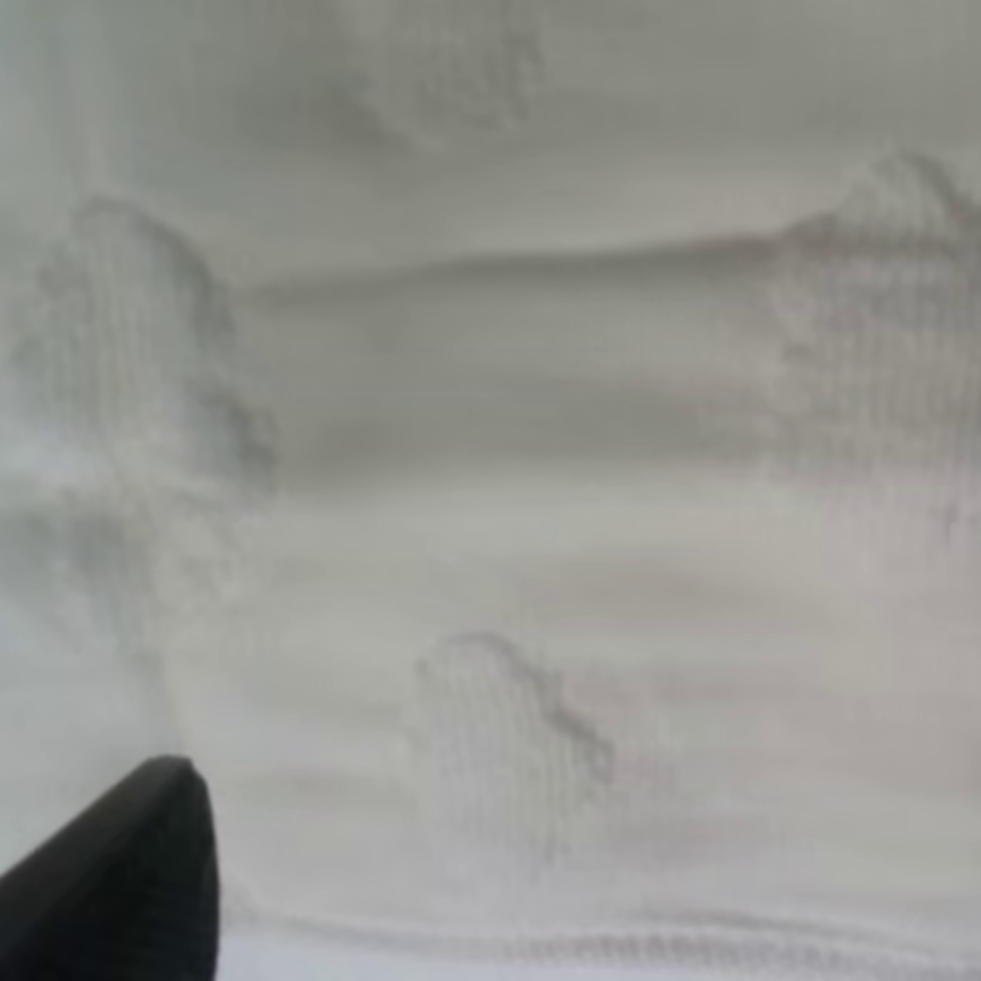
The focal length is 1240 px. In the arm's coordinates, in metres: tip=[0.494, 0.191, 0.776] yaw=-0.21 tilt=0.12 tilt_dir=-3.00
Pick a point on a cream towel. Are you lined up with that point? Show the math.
Cream towel: pixel (579, 471)
Spot straight below the gripper: (623, 647)
Error right in the image ≈ -0.005 m
Error up in the image ≈ 0.023 m
Image right, in the arm's axes = (cos(yaw), sin(yaw)) = (cos(-0.21), sin(-0.21)) = (0.978, -0.208)
Image up, in the arm's axes = (-sin(yaw), cos(yaw)) = (0.208, 0.978)
Move = error right × image right + error up × image up = -0.005 × (0.978, -0.208) + 0.023 × (0.208, 0.978) = (0.000, 0.024) m
New position = tip + move = (0.494, 0.191) + (0.000, 0.024) = (0.494, 0.215) m
Length of the move = √(0.000² + 0.024²) = 0.024 m
Lined up (within 0.02 m)? 0.024 ≥ 0.02, so no
